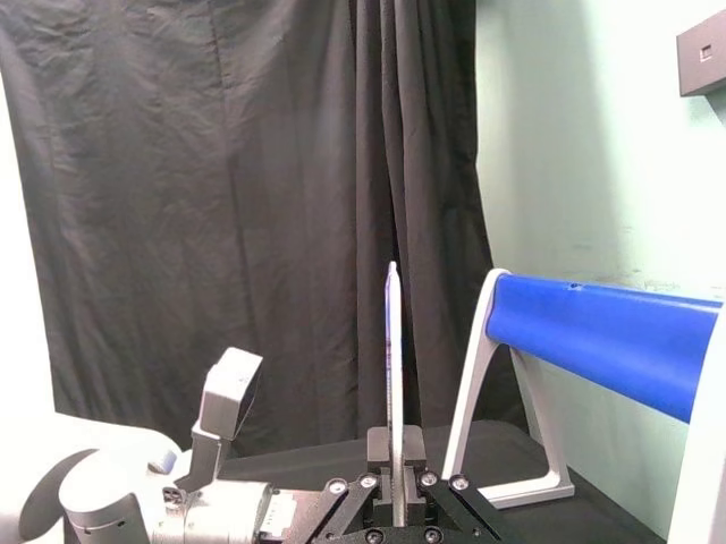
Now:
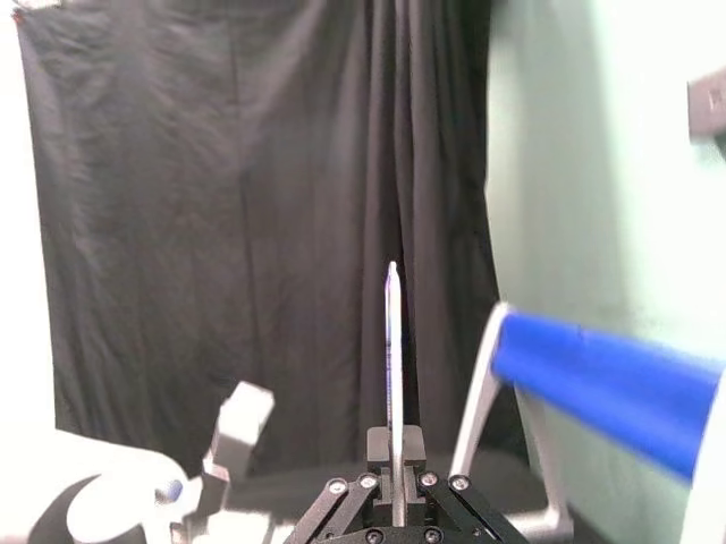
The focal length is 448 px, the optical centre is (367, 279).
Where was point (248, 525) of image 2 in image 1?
[245, 494]
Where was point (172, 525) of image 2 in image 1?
[166, 490]
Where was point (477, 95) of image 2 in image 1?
[464, 67]
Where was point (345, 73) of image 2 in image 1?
[330, 50]
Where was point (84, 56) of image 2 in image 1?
[61, 43]
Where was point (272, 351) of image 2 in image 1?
[269, 336]
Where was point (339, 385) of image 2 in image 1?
[337, 366]
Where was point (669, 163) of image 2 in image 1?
[661, 124]
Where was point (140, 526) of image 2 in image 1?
[132, 496]
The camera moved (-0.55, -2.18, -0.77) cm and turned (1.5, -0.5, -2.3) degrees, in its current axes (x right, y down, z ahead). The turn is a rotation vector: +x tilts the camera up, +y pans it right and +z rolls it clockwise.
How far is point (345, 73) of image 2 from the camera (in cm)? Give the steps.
In image 1: (330, 50)
Lens distortion: small
With the camera's turn undone = (330, 50) rotated by (-1.5, 0.5, 2.3) degrees = (343, 64)
Parallax in y = 64 − 73 = -9 px, too small to triangulate
Depth ≈ 116.5 cm
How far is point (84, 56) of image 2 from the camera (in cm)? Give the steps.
In image 1: (61, 43)
Lens distortion: small
With the camera's turn undone = (61, 43) rotated by (-1.5, 0.5, 2.3) degrees = (80, 47)
Parallax in y = 47 − 56 = -9 px, too small to triangulate
Depth ≈ 132.4 cm
